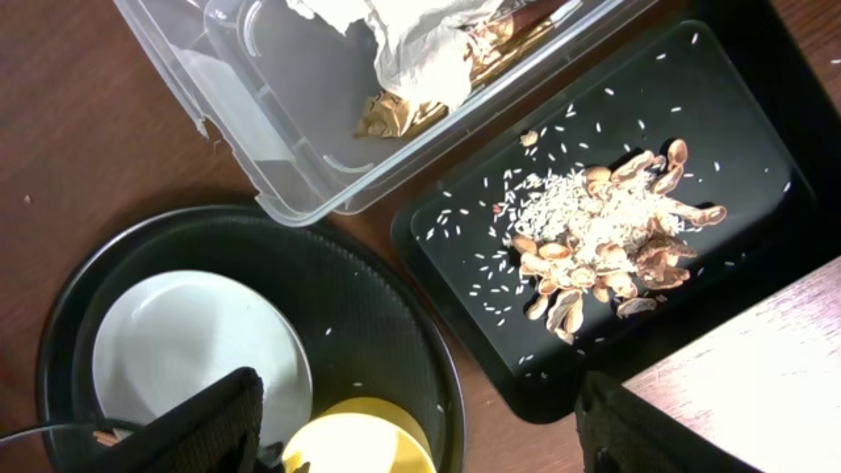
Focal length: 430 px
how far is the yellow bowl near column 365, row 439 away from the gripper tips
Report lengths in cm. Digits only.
29.2
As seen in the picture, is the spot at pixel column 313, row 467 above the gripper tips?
no
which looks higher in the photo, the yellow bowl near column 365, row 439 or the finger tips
the finger tips
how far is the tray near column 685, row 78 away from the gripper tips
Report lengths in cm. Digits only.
31.0
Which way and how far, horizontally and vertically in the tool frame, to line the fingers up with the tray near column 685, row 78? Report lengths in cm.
right 18.6, up 4.8
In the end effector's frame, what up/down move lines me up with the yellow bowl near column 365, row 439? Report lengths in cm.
down 22.8
